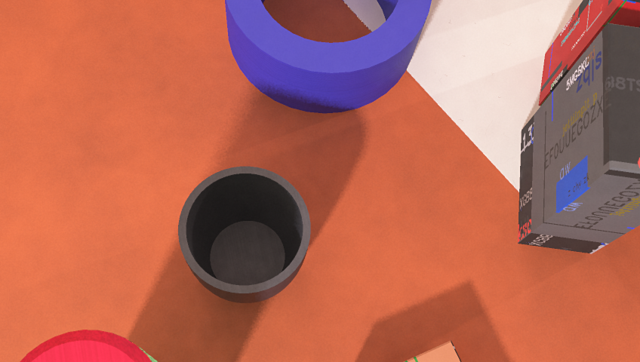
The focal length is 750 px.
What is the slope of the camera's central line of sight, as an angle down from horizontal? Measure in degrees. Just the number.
70
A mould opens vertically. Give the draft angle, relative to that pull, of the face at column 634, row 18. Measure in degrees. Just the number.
0
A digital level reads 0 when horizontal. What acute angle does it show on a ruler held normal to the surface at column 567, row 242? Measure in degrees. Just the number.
0
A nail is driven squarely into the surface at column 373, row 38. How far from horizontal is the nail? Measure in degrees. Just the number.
90
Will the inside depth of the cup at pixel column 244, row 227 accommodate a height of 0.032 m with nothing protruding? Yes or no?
yes
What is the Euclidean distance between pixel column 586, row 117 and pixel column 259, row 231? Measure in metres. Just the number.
0.169
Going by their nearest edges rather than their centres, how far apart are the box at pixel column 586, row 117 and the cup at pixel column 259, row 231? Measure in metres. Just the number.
0.114
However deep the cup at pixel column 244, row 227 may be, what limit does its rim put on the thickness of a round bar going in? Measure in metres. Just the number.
0.052
